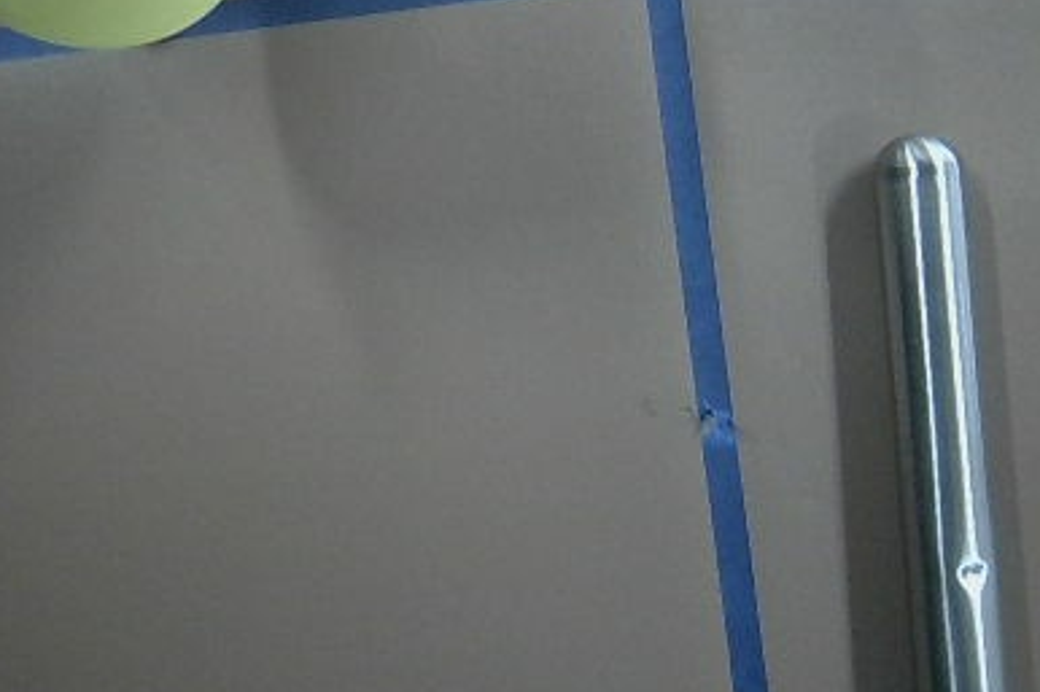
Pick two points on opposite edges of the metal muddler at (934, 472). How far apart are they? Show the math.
Actual size ~ 2.0 cm
Edge pixels: (906, 474), (983, 469)
Apparent size = sqrt((983 - 906)**2 + (474 - 469)**2) = 77 px
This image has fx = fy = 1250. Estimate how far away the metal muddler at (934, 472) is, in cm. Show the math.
Depth = focal length * actual size / apparent size = 1250 * 2.0 / 77 = 32.5 cm
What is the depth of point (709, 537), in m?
0.36
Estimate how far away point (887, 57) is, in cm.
36.0
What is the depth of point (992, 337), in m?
0.36
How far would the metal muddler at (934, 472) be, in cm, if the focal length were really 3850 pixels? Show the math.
Depth = focal length * actual size / apparent size = 3850 * 2.0 / 77 = 100.0 cm
